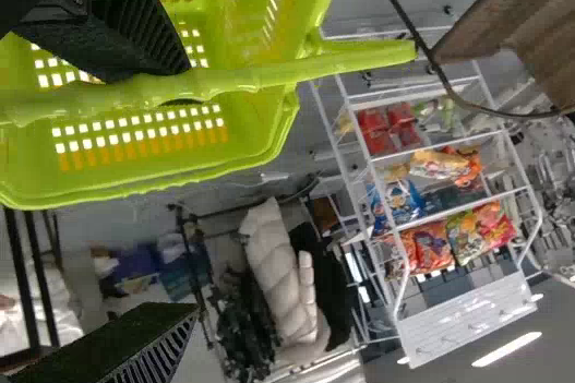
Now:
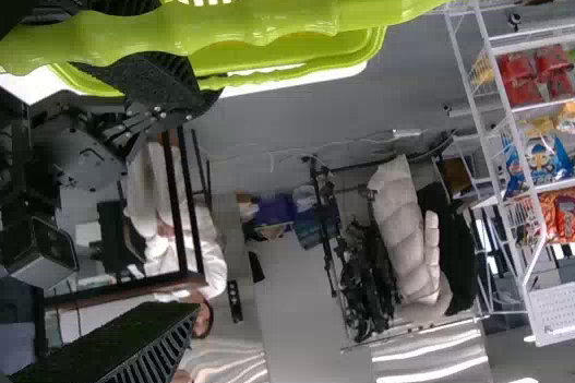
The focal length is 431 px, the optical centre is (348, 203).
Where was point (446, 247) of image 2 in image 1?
[321, 284]
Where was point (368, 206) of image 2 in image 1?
[241, 251]
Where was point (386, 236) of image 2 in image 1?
[261, 279]
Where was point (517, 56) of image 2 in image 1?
[372, 111]
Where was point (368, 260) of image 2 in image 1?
[245, 306]
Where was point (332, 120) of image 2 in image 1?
hidden
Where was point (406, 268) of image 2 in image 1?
[283, 310]
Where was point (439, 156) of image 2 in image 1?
[307, 197]
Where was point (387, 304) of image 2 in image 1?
[268, 349]
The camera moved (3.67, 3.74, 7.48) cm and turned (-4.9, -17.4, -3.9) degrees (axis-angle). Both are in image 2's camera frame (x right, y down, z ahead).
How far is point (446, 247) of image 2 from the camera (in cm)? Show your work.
In image 1: (321, 284)
Lens distortion: small
Corrected for the turn = (321, 284) rotated by (4.9, 17.4, 3.9) degrees = (449, 250)
Disparity in x = 449 − 446 = 3 px, too small to triangulate
Depth ≈ 339.9 cm
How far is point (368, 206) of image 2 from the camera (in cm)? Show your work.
In image 1: (241, 251)
Lens distortion: small
Corrected for the turn = (241, 251) rotated by (4.9, 17.4, 3.9) degrees = (373, 210)
Disparity in x = 373 − 368 = 5 px, too small to triangulate
Depth ≈ 367.0 cm
